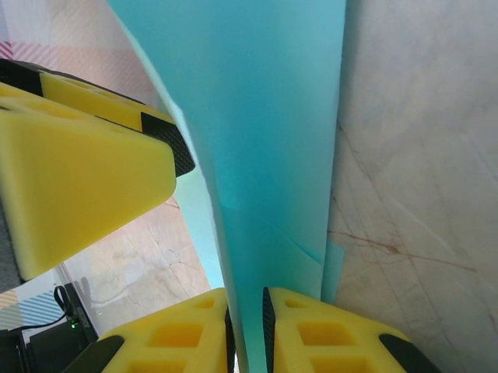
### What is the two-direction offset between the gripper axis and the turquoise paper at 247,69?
left 0.1 cm, up 6.5 cm

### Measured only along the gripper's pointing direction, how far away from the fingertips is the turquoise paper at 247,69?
2.3 cm

